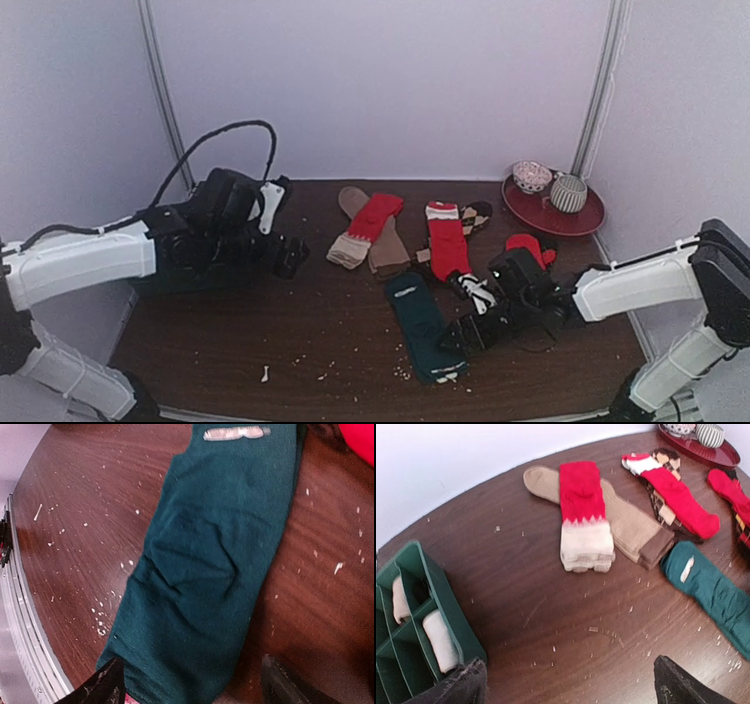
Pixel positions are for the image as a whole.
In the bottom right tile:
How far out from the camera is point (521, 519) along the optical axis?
350 mm

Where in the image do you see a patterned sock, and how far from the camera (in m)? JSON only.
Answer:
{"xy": [669, 463], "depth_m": 0.386}

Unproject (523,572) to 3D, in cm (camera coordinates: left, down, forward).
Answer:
(7.1, 0.4, 30.5)

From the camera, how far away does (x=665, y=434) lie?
1.425 ft

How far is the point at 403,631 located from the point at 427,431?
14.56 inches

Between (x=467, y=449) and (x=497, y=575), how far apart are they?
295 millimetres

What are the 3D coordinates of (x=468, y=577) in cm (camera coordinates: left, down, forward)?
(17.3, 1.4, 30.8)

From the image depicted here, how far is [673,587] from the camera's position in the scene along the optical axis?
0.276 metres

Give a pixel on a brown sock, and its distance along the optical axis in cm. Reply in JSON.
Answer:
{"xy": [633, 529], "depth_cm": 31.1}

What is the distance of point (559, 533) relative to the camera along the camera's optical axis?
0.330 m

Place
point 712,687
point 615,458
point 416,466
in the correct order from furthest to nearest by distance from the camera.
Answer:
point 615,458 > point 416,466 > point 712,687

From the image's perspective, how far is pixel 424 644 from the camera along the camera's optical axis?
0.201 metres

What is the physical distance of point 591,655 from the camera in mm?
246

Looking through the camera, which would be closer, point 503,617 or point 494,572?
point 503,617

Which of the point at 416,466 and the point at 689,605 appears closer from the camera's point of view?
the point at 689,605

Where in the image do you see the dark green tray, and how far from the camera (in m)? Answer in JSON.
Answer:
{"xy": [411, 570], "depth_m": 0.276}

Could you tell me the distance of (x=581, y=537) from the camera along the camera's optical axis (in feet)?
0.989

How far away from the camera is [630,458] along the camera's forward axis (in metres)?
0.377

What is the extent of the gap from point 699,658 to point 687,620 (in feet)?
0.202

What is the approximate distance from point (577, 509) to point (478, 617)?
0.243 metres
